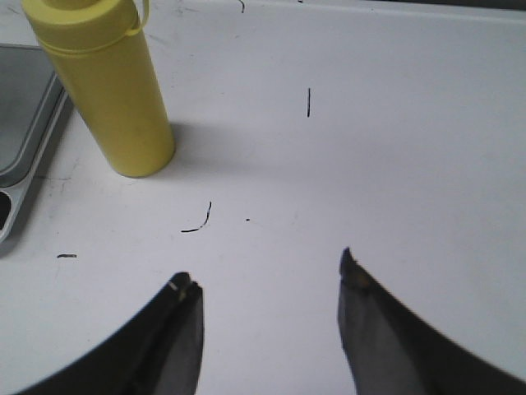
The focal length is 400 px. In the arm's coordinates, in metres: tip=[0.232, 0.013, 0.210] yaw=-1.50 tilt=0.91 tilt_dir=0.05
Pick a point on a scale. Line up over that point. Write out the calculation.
Scale: pixel (34, 96)
Going straight down, the gripper lands at: (266, 382)
Gap right in the image ≈ -0.201 m
Gap up in the image ≈ 0.225 m
Image right, in the arm's axes = (cos(yaw), sin(yaw)) = (cos(-1.50), sin(-1.50)) = (0.071, -0.997)
Image up, in the arm's axes = (-sin(yaw), cos(yaw)) = (0.997, 0.071)
Move = gap right * image right + gap up * image up = -0.201 * (0.071, -0.997) + 0.225 * (0.997, 0.071) = (0.210, 0.216) m
New position = tip + move = (0.232, 0.013) + (0.210, 0.216) = (0.442, 0.229) m
Length of the move = sqrt(0.210^2 + 0.216^2) = 0.301 m
Lined up before moving (within 0.02 m)? 0.301 >= 0.02, so no
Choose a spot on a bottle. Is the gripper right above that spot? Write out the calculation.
Bottle: pixel (92, 40)
Going straight down, the gripper lands at: (266, 382)
Gap right in the image ≈ -0.099 m
Gap up in the image ≈ 0.164 m
Image right, in the arm's axes = (cos(yaw), sin(yaw)) = (cos(-1.50), sin(-1.50)) = (0.071, -0.997)
Image up, in the arm's axes = (-sin(yaw), cos(yaw)) = (0.997, 0.071)
Move = gap right * image right + gap up * image up = -0.099 * (0.071, -0.997) + 0.164 * (0.997, 0.071) = (0.156, 0.110) m
New position = tip + move = (0.232, 0.013) + (0.156, 0.110) = (0.388, 0.123) m
Length of the move = sqrt(0.156^2 + 0.110^2) = 0.191 m
Lined up (within 0.02 m)? 0.191 >= 0.02, so no
